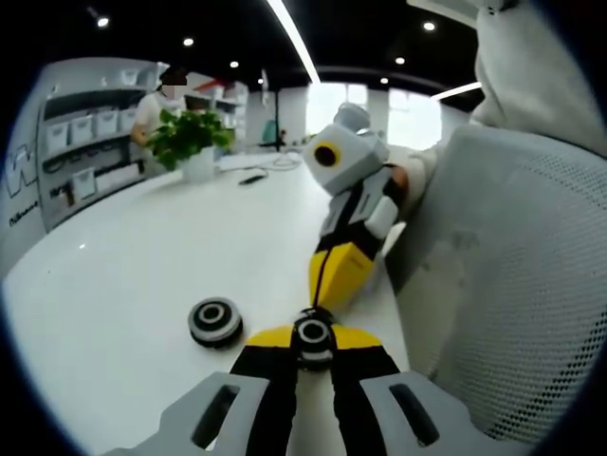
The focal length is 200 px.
Need the closer of the surface at (x=211, y=186) and the wheel at pixel (x=314, y=332) to the camera.

The wheel at pixel (x=314, y=332)

Checking: how far is the wheel at pixel (x=314, y=332) from the surface at (x=221, y=264)?

6 in

Please compute the straight-line distance between the surface at (x=415, y=110) and the surface at (x=211, y=186).

225 in

Compared with the surface at (x=221, y=264), is the surface at (x=256, y=123) closer to the camera? (yes/no)

No

So how far is the surface at (x=247, y=201) from the surface at (x=256, y=123)?

207 in

the surface at (x=318, y=108) further than 300 in from cam
(yes/no)

No

Can you tell how far the surface at (x=415, y=110) is from the camera?

163 in

